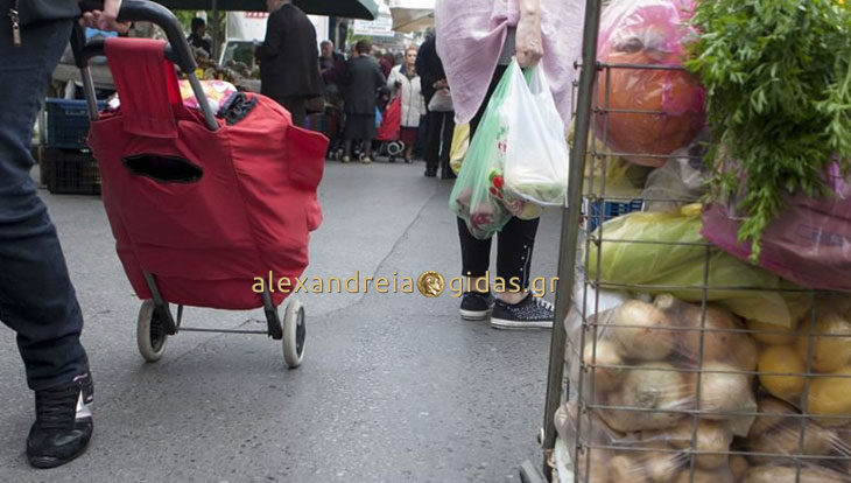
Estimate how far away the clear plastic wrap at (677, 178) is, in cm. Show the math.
Edges: (704, 136), (644, 210)
Real size ≈ 19.0 cm
Size in pixels = √((704 - 644)² + (210 - 136)²) = 95 px
Focal length ≈ 930 px
Distance = focal length · real size / size in pixels = 930 · 19.0 / 95 = 186.0 cm
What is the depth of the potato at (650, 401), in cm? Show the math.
Edges: (599, 411), (687, 410)
Real size ≈ 17.0 cm
Size in pixels = √((687 - 599)² + (411 - 410)²) = 88 px
Distance = focal length · real size / size in pixels = 930 · 17.0 / 88 = 179.7 cm
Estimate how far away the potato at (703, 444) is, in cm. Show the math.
Edges: (666, 440), (731, 440)
Real size ≈ 12.6 cm
Size in pixels = 731 - 666 = 65 px
Distance = focal length · real size / size in pixels = 930 · 12.6 / 65 = 180.3 cm
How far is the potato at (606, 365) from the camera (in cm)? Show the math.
Edges: (603, 339), (603, 391)
Real size ≈ 10.4 cm
Size in pixels = 391 - 339 = 52 px
Distance = focal length · real size / size in pixels = 930 · 10.4 / 52 = 186.0 cm
